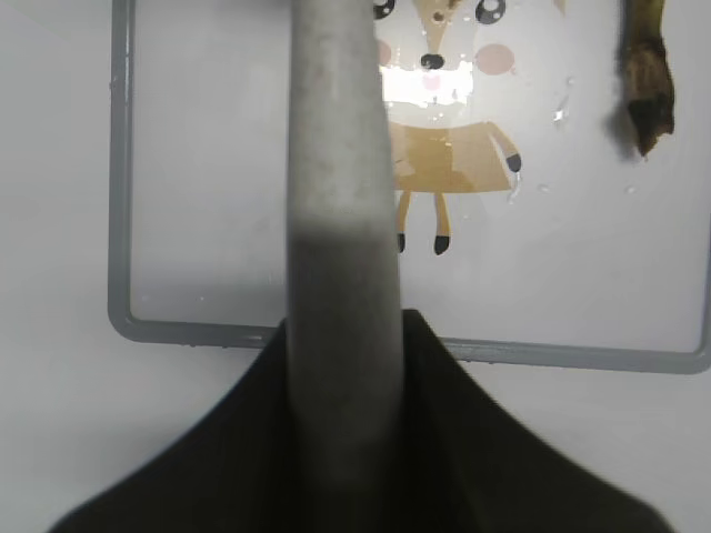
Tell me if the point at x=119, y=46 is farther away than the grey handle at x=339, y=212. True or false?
True
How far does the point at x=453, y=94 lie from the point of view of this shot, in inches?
It's about 7.6 inches away.
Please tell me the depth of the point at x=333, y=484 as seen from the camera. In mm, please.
I'd estimate 86 millimeters.
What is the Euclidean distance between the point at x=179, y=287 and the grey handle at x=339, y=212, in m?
About 0.137 meters.
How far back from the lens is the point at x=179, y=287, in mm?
Close to 205 millimeters.
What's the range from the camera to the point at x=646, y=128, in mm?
Close to 180 millimeters.
